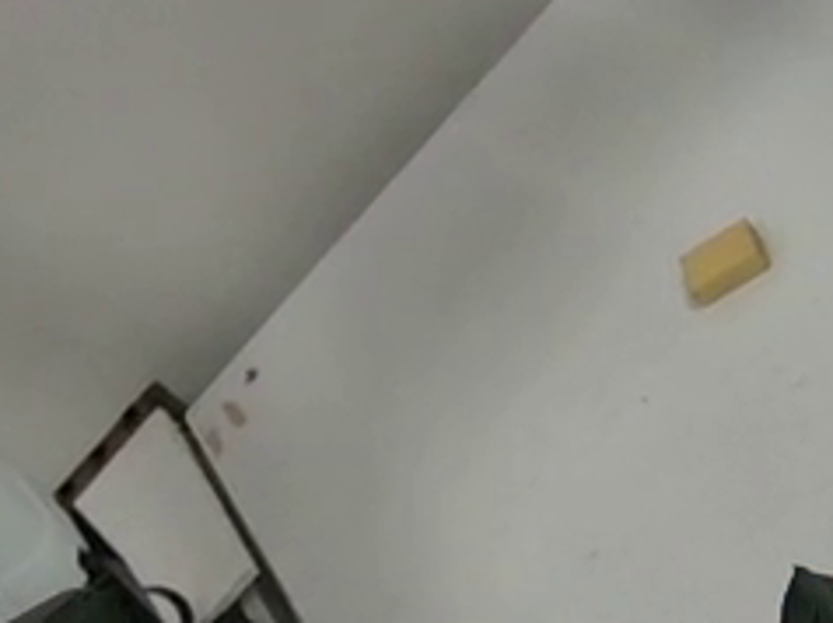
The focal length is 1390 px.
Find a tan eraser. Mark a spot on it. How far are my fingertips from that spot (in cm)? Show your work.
Where the fingertips would meet: at (451, 612), depth: about 14.9 cm
Tan eraser: at (722, 264), depth: about 55.3 cm
Ahead = object depth - fingertip depth = 55.3 - 14.9 = 40.4 cm
Right of the fingertips: about 9.4 cm
Down from the fingertips: about -8.7 cm
Total distance = sqrt(ahead^2 + right^2 + down^2) = sqrt(40.4^2 + 9.4^2 + (-8.7)^2) = 42.4 cm
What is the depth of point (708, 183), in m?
0.60
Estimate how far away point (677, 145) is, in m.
0.63
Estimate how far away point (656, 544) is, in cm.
51.1
